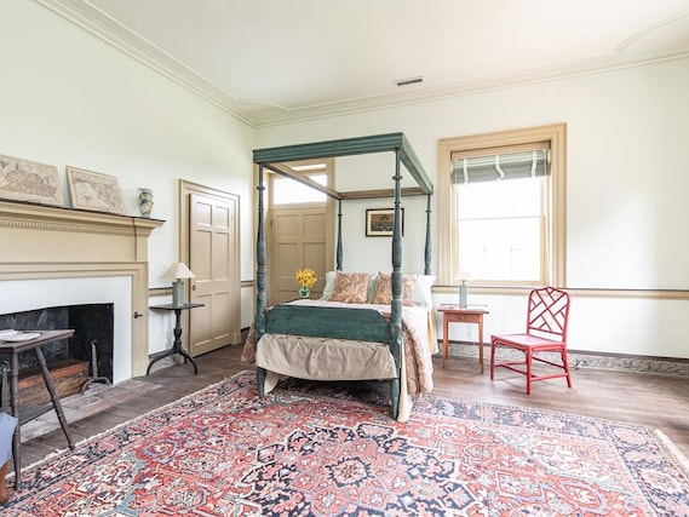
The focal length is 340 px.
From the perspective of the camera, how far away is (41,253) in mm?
2807

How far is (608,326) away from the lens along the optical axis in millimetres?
3808

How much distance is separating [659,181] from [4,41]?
6122mm

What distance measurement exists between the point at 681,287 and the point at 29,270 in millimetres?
6105

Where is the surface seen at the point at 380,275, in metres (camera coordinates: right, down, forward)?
(0.44, 0.20, 4.09)

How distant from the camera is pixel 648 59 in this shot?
144 inches

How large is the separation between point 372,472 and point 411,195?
3.41m

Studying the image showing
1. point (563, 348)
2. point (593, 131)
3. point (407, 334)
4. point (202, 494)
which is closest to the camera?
point (202, 494)

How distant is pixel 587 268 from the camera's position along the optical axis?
12.7 ft

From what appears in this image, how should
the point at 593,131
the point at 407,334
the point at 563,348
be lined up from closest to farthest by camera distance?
the point at 407,334 < the point at 563,348 < the point at 593,131

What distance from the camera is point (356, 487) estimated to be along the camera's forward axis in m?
1.82

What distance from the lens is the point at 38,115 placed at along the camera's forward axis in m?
2.85

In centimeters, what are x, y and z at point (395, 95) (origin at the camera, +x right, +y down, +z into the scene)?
(68, -218, 455)

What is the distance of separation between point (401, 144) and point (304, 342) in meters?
1.77

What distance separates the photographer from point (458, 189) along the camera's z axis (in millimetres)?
4537

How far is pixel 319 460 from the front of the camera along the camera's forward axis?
81.0 inches

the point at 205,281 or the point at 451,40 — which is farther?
the point at 205,281

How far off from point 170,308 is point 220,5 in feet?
9.65

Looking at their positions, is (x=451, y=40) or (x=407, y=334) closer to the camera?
(x=407, y=334)

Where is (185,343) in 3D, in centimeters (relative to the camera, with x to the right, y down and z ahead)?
(-196, 105, 425)

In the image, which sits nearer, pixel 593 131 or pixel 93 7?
pixel 93 7

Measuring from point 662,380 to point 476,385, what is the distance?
1.93m

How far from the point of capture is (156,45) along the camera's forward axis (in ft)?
11.7
